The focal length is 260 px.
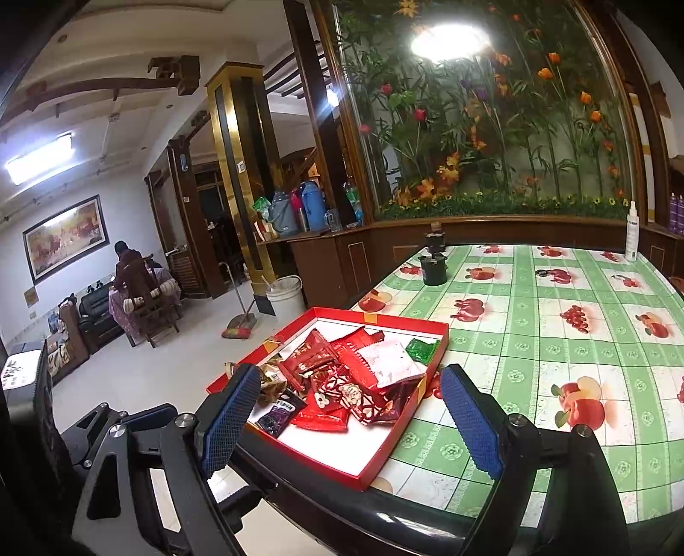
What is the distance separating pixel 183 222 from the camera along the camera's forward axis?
3.229 m

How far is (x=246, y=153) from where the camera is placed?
193.6 centimetres

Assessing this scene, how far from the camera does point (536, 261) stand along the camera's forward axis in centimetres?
57.5

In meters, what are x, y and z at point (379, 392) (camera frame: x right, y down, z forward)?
(0.034, 0.108, 0.276)

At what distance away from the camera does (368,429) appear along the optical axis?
0.253 m

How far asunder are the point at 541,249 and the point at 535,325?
1.422 ft

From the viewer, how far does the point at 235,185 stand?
2120mm

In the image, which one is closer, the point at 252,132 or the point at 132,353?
the point at 252,132

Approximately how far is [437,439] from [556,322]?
0.976 ft

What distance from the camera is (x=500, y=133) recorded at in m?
1.071

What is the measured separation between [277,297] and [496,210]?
1.727 metres

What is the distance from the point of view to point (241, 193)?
6.929 feet

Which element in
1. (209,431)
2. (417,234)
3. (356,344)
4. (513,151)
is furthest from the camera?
(417,234)

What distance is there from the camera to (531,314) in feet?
1.254

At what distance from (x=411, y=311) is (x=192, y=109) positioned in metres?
3.510

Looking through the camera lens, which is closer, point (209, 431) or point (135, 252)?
point (209, 431)

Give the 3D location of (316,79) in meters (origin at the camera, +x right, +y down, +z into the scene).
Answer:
(-0.235, -1.570, 1.440)
